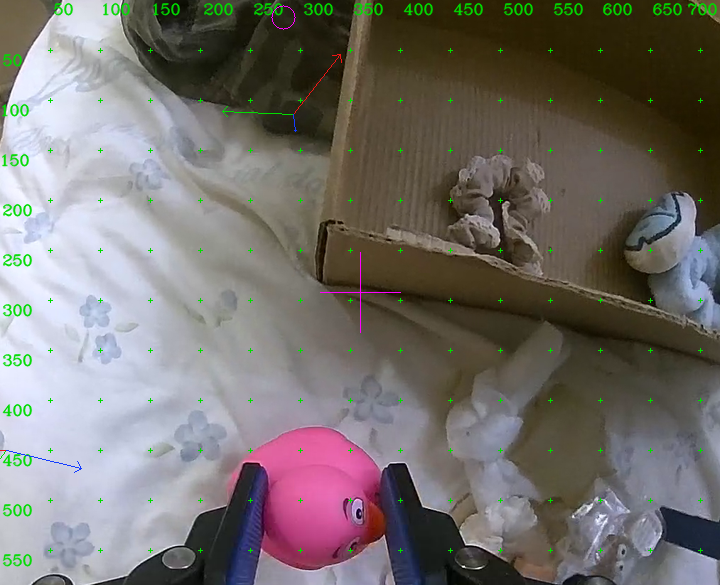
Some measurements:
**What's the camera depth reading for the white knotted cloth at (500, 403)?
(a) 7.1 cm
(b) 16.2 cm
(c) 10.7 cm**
b

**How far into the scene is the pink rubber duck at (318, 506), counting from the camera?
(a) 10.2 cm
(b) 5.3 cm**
a

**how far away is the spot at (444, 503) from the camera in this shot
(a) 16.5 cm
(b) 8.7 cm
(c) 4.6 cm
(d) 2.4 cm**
a

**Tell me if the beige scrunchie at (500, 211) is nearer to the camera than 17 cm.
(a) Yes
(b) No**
b

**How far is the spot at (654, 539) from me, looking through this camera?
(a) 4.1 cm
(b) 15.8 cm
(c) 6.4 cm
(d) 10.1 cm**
b

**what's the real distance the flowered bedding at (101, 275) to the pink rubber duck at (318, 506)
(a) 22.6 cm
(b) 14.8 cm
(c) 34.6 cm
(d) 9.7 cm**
b

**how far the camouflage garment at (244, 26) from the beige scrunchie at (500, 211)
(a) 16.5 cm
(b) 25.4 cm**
a

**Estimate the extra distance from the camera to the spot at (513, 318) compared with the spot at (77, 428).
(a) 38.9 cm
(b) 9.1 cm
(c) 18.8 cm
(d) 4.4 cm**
d

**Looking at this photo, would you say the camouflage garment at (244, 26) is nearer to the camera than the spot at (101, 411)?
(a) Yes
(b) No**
b

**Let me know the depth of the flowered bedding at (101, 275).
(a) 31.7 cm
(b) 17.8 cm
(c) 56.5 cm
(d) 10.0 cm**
b

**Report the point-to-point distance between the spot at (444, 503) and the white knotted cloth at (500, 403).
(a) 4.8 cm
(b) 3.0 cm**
a

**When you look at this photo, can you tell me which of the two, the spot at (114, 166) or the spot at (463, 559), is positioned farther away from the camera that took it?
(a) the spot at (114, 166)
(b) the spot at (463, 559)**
a

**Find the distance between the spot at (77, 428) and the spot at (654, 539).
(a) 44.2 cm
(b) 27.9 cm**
b

